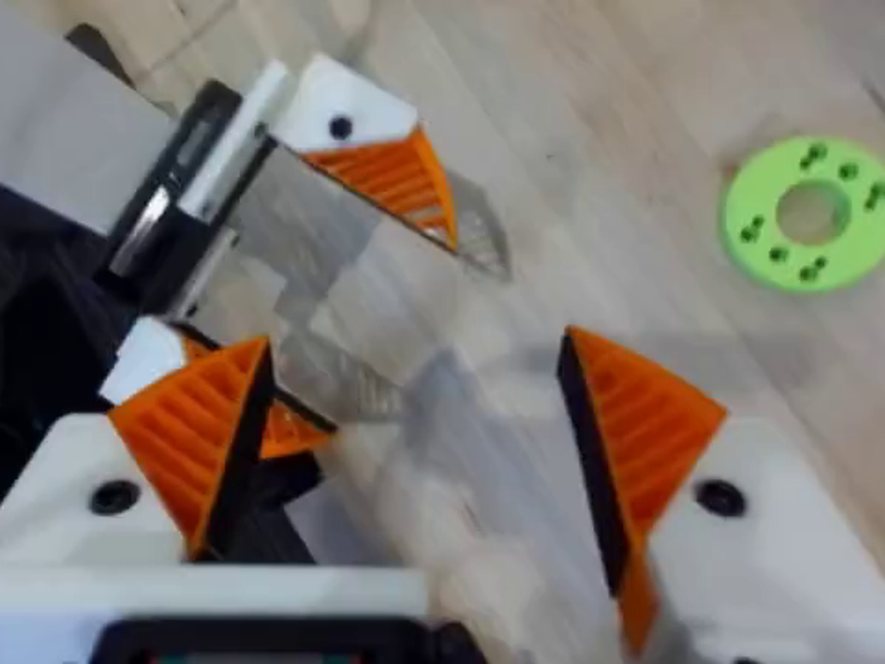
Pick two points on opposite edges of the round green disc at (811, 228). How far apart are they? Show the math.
Real size: about 8.5 cm
Edge pixels: (811, 137), (811, 290)
Size in pixels = 290 - 137 = 153 px
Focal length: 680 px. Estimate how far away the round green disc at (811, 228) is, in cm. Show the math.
Distance from the camera = focal length * real size / size in pixels = 680 * 8.5 / 153 = 37.8 cm
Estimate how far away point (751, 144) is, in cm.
40.0
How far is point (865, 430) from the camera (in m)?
0.39
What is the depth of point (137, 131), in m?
0.26
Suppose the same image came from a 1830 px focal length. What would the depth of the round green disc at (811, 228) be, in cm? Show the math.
Distance from the camera = focal length * real size / size in pixels = 1830 * 8.5 / 153 = 101.7 cm
